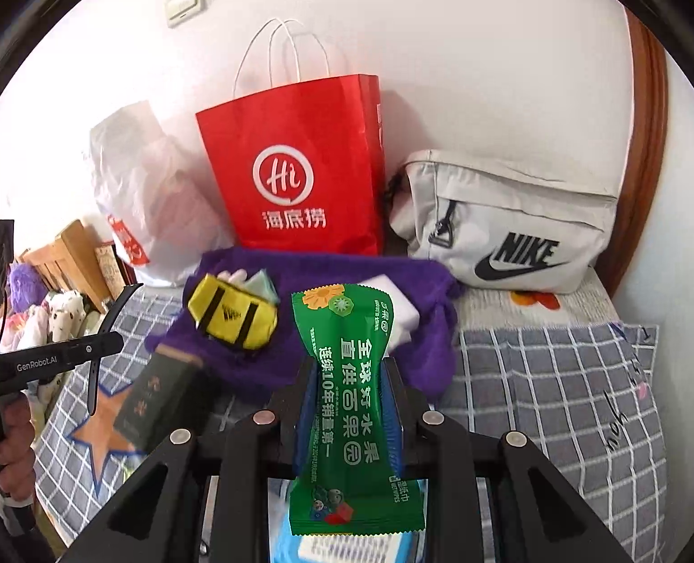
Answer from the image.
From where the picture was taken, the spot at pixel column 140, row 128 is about 10.3 in away.
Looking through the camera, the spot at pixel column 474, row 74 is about 11.5 in away.
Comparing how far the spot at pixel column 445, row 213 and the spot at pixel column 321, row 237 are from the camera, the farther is the spot at pixel column 321, row 237.
